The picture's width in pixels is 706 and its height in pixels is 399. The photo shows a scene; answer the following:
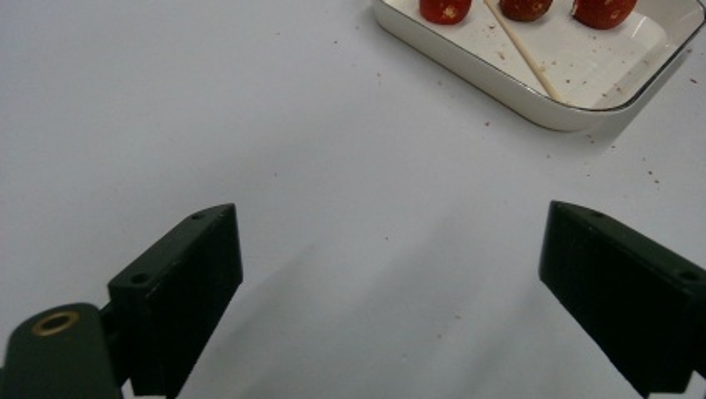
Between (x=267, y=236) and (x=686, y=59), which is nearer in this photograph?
(x=267, y=236)

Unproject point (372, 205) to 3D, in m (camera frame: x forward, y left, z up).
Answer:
(0.139, -0.007, -0.002)

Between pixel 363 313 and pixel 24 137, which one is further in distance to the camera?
pixel 24 137

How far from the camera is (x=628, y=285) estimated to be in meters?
0.068

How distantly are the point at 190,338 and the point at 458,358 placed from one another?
0.078 metres

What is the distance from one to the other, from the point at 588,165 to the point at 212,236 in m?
0.155

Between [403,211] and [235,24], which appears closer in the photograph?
[403,211]

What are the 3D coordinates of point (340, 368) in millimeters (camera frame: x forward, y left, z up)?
(107, 4, -50)

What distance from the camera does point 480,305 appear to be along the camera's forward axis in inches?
4.71

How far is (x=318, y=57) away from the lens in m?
0.187

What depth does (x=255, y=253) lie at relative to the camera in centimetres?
12.6

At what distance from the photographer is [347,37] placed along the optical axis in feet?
0.650

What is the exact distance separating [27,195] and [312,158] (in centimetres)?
10.8

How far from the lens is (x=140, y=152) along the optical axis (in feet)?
0.487

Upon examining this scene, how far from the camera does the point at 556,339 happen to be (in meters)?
0.115

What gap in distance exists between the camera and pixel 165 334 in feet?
0.207

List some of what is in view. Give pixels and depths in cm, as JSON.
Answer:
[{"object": "skewer", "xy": [523, 50], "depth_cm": 19.4}, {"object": "tray", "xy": [502, 78], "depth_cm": 15.9}]

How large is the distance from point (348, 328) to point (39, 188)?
0.129m
